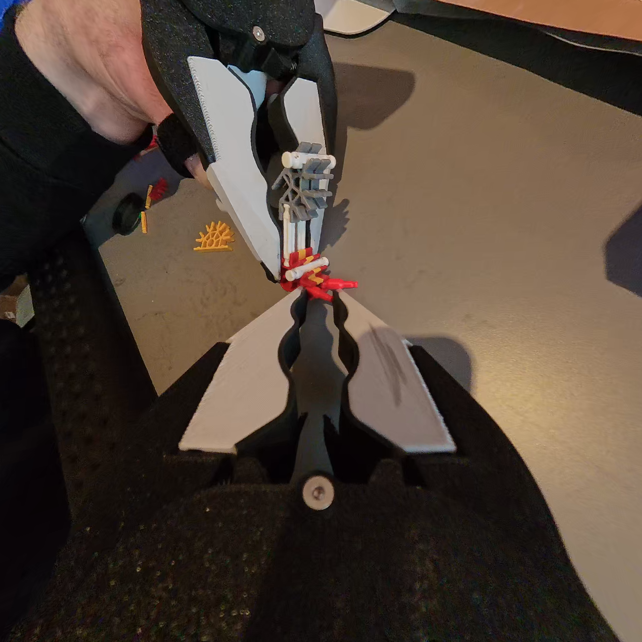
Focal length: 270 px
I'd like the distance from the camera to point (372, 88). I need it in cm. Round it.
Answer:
Approximately 18 cm
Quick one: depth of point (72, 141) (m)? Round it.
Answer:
Approximately 0.20 m
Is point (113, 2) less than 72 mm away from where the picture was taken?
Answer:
No
